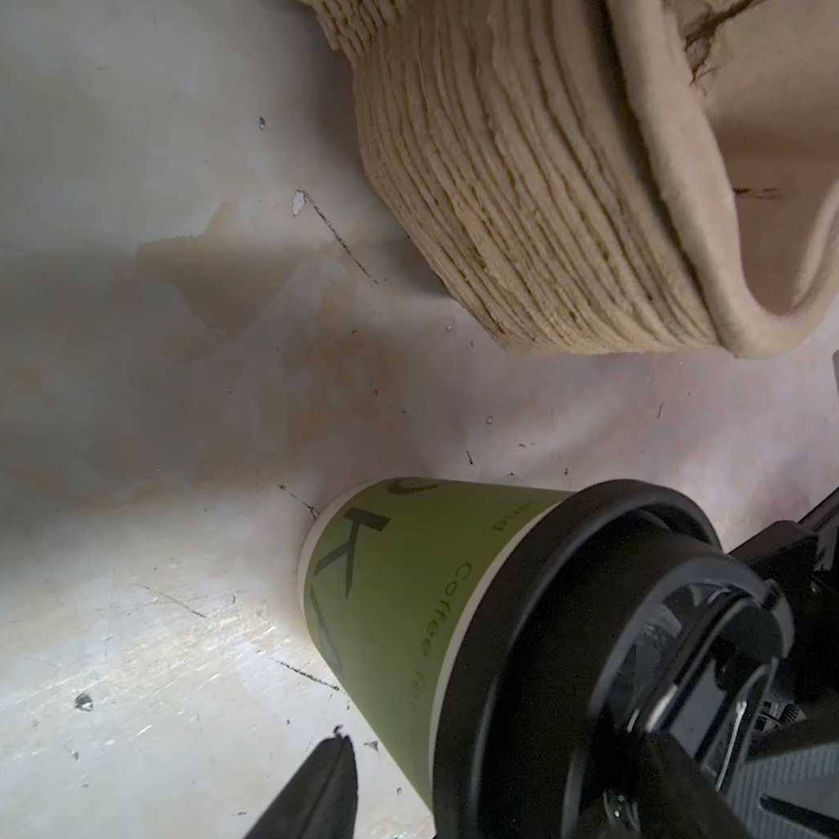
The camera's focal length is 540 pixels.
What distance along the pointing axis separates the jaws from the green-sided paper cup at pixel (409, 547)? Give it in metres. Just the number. 0.044
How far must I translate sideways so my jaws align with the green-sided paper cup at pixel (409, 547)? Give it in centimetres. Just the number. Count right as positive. -1.8
